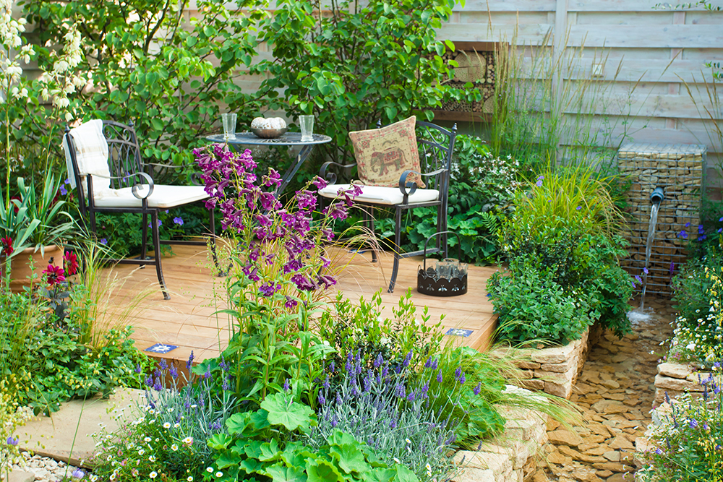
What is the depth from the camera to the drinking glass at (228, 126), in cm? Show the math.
Edges: (229, 112), (232, 139)
True size across the view ≈ 17.0 cm
Apparent size = sqrt((232 - 229)^2 + (139 - 112)^2) = 27 px
Focal length ≈ 650 px
Distance from the camera = focal length * true size / apparent size = 650 * 17.0 / 27 = 409.3 cm
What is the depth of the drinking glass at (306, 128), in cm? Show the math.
Edges: (306, 114), (306, 141)
True size across the view ≈ 17.3 cm
Apparent size = 141 - 114 = 27 px
Distance from the camera = focal length * true size / apparent size = 650 * 17.3 / 27 = 416.5 cm
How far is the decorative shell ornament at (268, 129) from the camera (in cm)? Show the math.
Edges: (250, 128), (287, 128)
True size across the view ≈ 23.8 cm
Apparent size = 287 - 250 = 37 px
Distance from the camera = focal length * true size / apparent size = 650 * 23.8 / 37 = 418.1 cm
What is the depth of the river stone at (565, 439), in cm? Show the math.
Edges: (547, 435), (582, 440)
True size across the view ≈ 15.5 cm
Apparent size = sqrt((582 - 547)^2 + (440 - 435)^2) = 35 px
Distance from the camera = focal length * true size / apparent size = 650 * 15.5 / 35 = 287.9 cm
